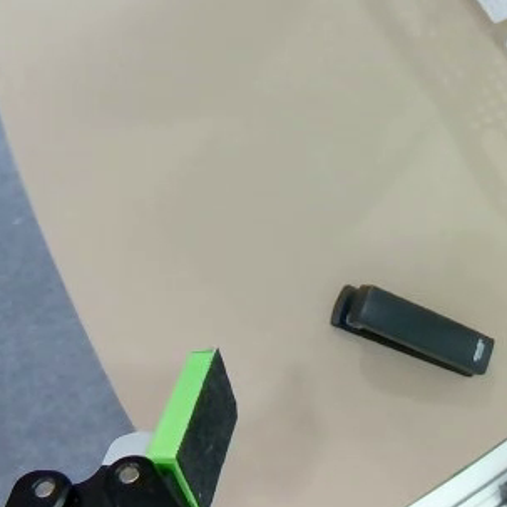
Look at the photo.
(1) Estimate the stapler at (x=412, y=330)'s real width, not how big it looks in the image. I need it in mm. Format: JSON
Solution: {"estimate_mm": 34}
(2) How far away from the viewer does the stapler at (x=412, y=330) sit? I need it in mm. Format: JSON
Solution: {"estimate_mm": 411}
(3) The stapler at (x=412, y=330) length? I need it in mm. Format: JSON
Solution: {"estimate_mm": 122}
